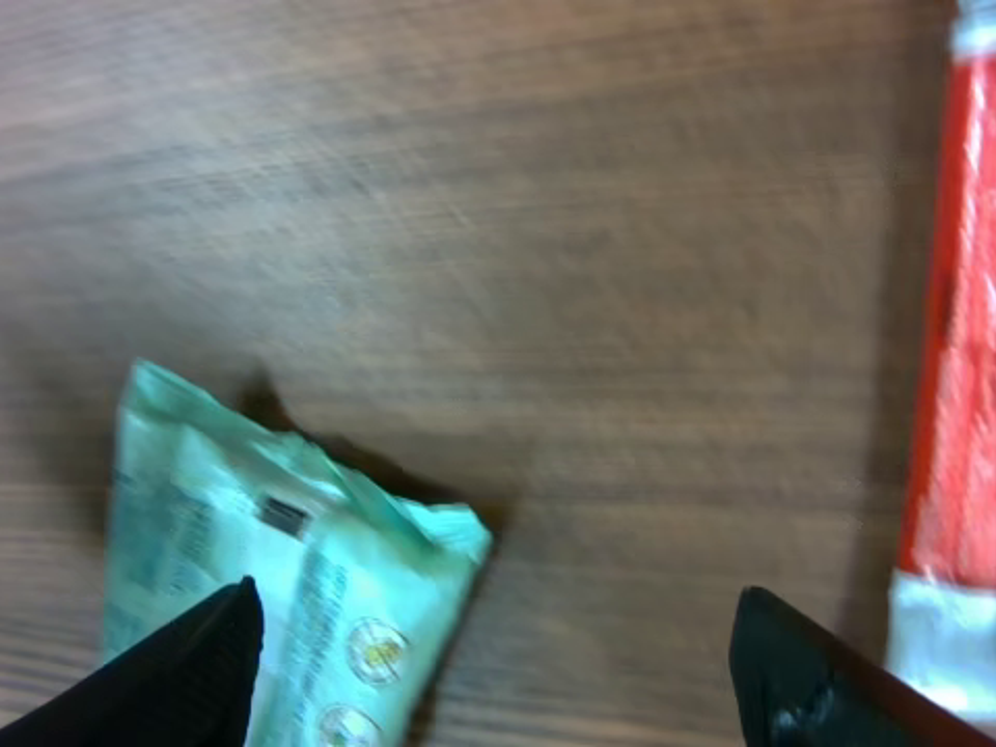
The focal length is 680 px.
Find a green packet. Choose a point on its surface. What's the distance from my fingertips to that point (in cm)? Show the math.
Where the fingertips would meet: at (494, 619), depth ≈ 9.5 cm
Green packet: at (237, 501), depth ≈ 13.0 cm
Ahead = object depth - fingertip depth = 13.0 - 9.5 = 3.5 cm
Right of the fingertips ≈ -5.0 cm
Down from the fingertips ≈ -1.0 cm
Total distance = √(ahead² + right² + down²) = √(3.5² + (-5.0)² + (-1.0)²) = 6.2 cm
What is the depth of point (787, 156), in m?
0.117
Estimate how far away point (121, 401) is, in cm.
16.5
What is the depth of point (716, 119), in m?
0.119
